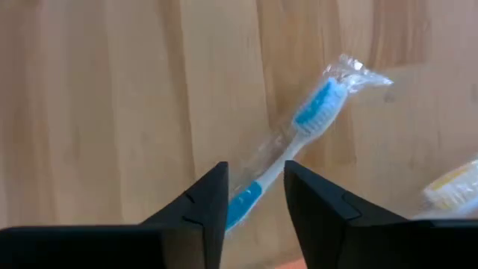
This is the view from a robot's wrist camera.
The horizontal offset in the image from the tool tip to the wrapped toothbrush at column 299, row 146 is 0.021 meters right.
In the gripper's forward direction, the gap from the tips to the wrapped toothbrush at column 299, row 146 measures 0.019 meters.
